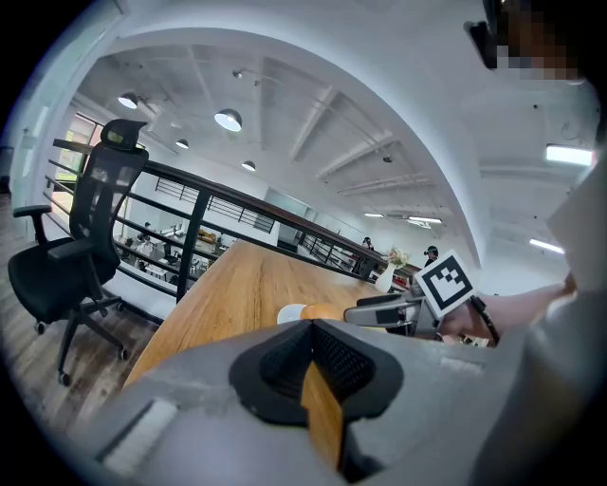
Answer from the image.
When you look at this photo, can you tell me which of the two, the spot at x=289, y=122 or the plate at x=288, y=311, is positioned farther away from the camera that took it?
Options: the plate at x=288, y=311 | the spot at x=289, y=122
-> the spot at x=289, y=122
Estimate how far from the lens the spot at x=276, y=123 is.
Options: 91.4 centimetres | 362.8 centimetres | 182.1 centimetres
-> 362.8 centimetres
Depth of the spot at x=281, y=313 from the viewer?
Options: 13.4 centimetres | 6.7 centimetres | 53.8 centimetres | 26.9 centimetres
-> 26.9 centimetres
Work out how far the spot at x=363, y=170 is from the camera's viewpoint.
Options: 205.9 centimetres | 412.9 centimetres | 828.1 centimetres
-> 412.9 centimetres
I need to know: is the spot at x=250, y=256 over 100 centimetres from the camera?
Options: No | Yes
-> No
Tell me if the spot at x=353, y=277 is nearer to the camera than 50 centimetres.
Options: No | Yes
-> No
